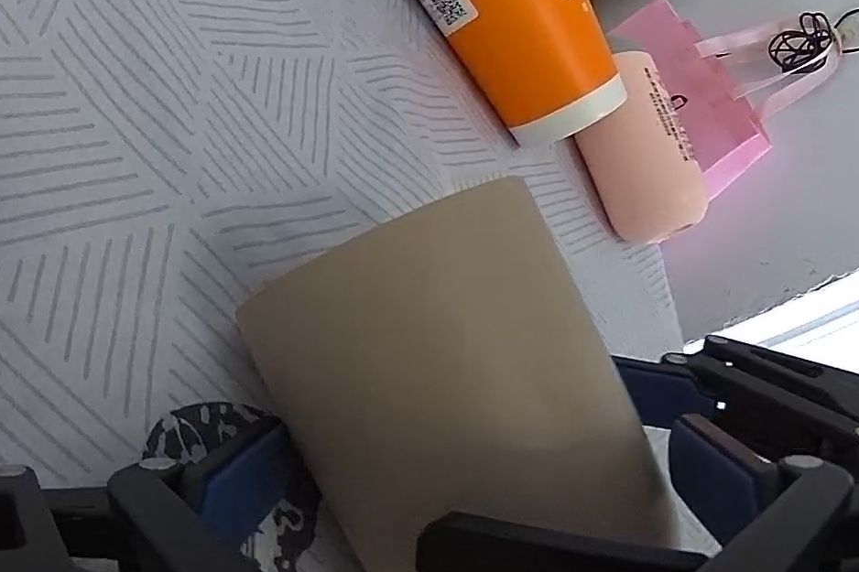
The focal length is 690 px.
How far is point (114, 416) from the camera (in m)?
0.12
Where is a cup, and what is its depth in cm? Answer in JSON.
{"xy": [448, 378], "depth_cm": 12.1}
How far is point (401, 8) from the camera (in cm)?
28.9
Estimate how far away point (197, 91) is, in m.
0.18
